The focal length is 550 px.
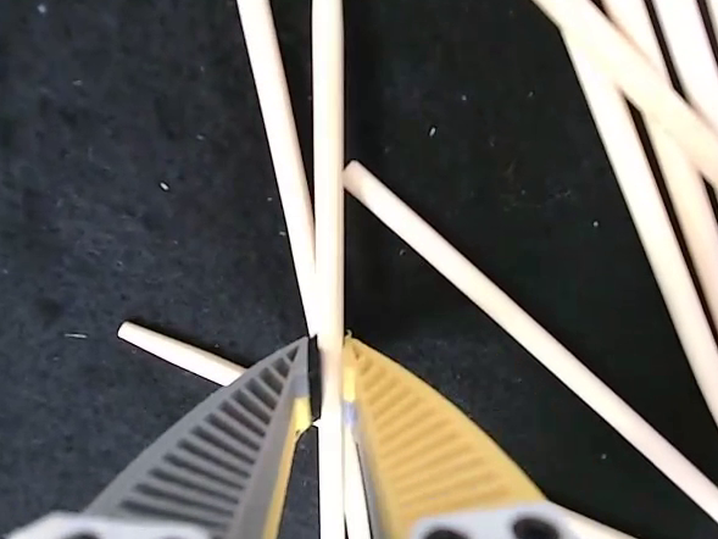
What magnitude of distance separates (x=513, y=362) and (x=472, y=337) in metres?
0.011

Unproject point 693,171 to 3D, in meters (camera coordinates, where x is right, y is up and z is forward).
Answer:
(0.065, 0.019, 0.109)

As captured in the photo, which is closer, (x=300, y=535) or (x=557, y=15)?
(x=557, y=15)

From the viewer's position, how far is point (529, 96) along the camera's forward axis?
0.109 m

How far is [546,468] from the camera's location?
0.133m

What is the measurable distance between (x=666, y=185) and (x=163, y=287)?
0.108 m

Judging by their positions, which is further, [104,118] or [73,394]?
[73,394]

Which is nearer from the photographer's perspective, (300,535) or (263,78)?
(263,78)

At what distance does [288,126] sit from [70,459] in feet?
0.342

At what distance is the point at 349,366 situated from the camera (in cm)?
11.7

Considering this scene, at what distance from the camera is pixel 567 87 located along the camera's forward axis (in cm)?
10.8

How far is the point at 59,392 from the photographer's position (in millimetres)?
138

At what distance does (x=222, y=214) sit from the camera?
0.394ft

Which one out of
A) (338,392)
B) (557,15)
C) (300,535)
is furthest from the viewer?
(300,535)

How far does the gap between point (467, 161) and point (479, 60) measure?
0.019 meters

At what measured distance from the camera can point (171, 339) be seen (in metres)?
0.130

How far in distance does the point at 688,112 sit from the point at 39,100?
0.130 m

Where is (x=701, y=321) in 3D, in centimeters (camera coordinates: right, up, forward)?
(7.2, -1.1, 11.8)

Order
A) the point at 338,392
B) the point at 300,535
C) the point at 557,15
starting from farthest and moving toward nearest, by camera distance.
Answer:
the point at 300,535, the point at 338,392, the point at 557,15

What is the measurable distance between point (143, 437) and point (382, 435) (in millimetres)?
73

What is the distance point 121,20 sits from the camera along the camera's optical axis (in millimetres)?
110

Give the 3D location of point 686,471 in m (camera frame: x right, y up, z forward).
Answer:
(0.075, -0.046, 0.129)

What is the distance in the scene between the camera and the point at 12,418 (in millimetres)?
142
